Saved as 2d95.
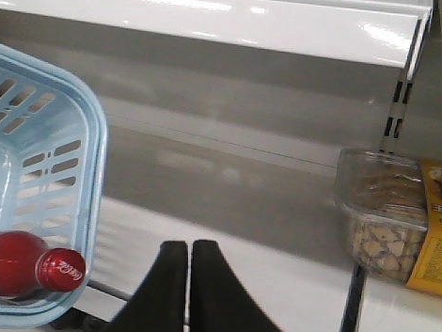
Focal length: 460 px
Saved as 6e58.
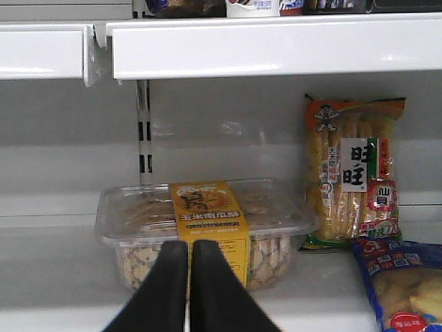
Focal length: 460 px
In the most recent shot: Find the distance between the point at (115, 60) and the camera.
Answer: Approximately 10.0 inches.
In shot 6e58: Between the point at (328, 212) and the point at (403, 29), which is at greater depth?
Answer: The point at (328, 212).
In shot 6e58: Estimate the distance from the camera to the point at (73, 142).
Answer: Approximately 25.2 inches.
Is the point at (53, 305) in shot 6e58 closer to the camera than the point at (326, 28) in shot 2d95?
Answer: No.
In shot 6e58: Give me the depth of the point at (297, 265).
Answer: Approximately 22.9 inches.
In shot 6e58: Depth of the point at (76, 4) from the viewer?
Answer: Approximately 23.0 inches.
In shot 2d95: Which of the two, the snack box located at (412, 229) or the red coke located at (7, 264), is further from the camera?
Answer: The snack box.
